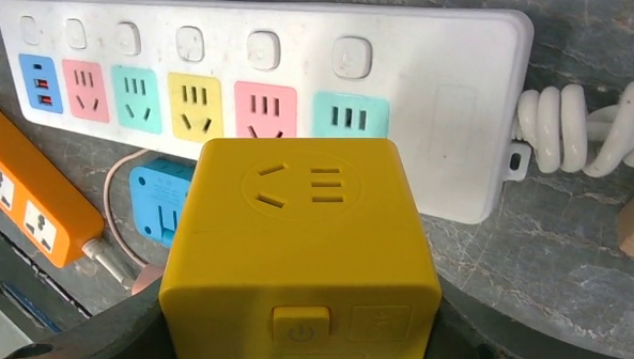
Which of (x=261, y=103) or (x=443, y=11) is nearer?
(x=443, y=11)

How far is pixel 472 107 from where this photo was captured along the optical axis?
0.169 metres

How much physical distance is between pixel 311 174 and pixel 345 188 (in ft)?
0.034

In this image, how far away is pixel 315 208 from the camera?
4.33 inches

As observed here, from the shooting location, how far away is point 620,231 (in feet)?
0.552

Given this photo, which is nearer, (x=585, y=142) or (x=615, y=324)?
(x=585, y=142)

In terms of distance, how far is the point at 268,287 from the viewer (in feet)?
0.298

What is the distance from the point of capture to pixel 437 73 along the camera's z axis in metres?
0.171

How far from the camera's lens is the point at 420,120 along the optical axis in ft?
0.589

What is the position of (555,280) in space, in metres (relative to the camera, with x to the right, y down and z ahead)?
(0.106, 0.045, 0.205)

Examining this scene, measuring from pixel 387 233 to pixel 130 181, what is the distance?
0.237 meters

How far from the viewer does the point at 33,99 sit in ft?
0.967

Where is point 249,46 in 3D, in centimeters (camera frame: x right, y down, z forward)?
(-2.9, -5.7, 20.4)

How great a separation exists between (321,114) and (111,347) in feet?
0.463

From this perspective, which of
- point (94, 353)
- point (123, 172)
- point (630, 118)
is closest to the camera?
point (94, 353)

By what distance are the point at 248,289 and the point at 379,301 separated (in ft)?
0.088

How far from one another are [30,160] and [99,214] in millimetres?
68

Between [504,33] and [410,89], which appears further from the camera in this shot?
[410,89]

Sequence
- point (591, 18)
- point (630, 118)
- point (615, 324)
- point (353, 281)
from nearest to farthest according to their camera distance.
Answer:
point (353, 281), point (630, 118), point (591, 18), point (615, 324)

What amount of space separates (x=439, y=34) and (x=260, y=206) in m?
0.098

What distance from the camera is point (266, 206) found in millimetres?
110

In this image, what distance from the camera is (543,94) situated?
0.542ft

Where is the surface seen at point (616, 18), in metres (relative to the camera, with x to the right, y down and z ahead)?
(0.105, -0.056, 0.167)
